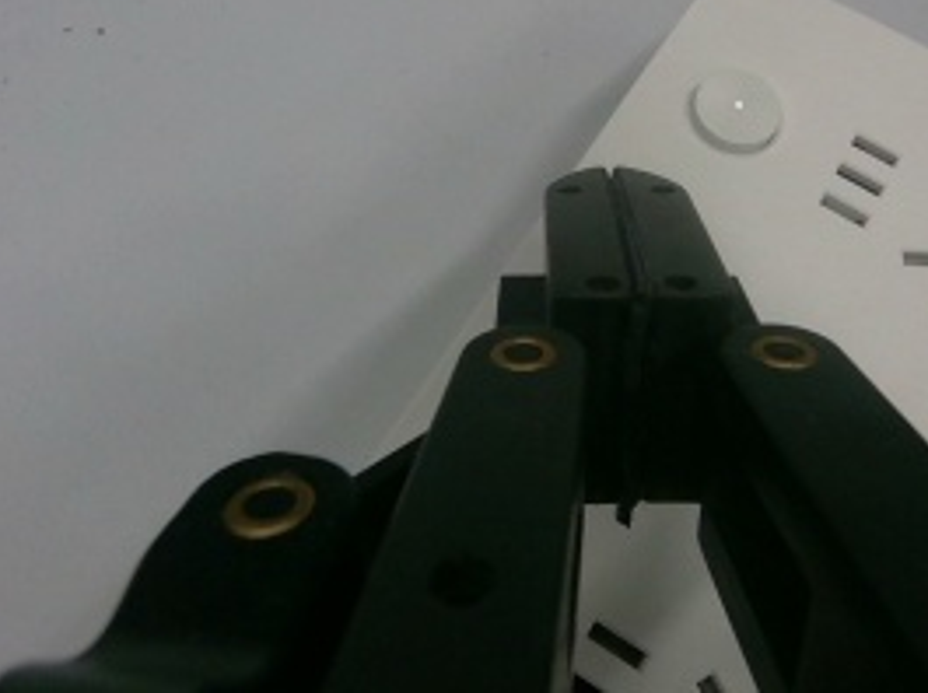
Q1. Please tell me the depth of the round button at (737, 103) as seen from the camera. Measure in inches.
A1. 4.9 inches

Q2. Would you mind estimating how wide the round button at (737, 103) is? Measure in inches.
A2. 0.6 inches

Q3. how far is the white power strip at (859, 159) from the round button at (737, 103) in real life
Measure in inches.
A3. 0.9 inches

